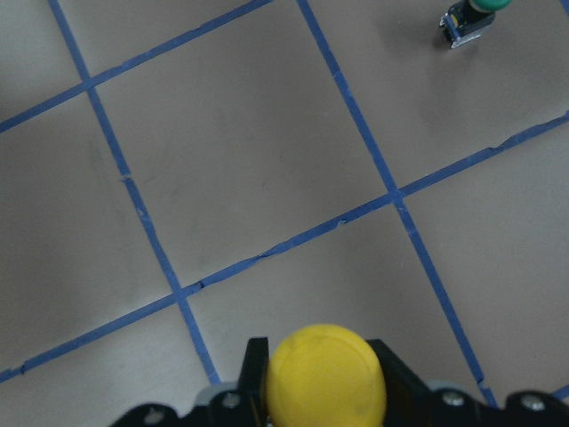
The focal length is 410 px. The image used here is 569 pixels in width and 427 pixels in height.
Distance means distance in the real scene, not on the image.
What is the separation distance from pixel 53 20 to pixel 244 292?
354mm

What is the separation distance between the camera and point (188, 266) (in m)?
0.42

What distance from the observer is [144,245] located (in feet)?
1.39

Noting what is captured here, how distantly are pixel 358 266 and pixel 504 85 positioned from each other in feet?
0.76

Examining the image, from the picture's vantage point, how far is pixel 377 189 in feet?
1.36

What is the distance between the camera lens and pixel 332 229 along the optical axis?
416 mm

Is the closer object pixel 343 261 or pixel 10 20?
pixel 343 261

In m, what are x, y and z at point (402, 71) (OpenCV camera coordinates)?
(0.117, -0.144, 0.419)

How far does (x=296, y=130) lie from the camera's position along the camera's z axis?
422 mm

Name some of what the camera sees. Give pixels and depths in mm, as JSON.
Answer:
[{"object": "cap", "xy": [326, 379], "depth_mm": 132}]

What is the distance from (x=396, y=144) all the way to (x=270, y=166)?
0.421 feet

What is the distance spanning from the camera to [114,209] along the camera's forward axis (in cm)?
42.8

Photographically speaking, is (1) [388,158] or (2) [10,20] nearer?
(1) [388,158]

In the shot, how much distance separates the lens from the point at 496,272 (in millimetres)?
406

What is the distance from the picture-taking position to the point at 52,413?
0.42 metres

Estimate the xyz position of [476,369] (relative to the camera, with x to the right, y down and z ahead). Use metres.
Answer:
(0.186, 0.152, 0.403)

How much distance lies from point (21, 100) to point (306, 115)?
0.995ft
